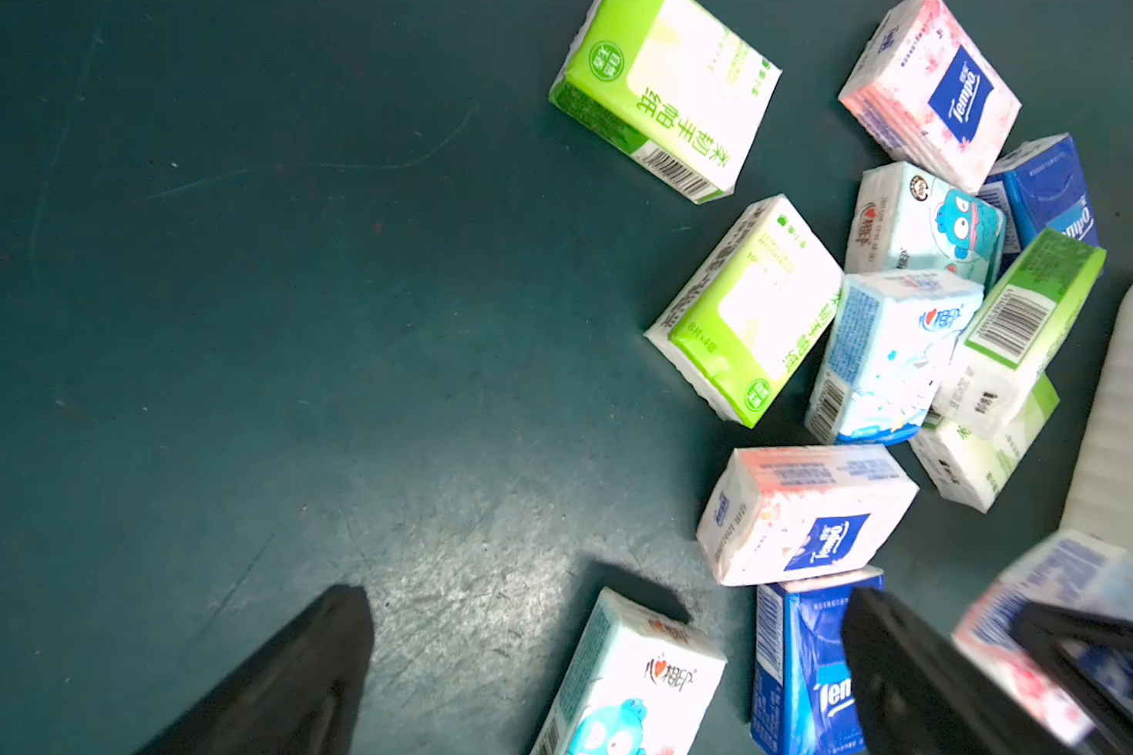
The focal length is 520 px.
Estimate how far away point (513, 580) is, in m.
0.20
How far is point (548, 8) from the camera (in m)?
0.20
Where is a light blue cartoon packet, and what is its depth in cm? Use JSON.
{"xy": [644, 670], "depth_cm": 19.0}
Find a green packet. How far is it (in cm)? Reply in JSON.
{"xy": [665, 82], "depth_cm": 18.3}
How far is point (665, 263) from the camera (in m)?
0.21
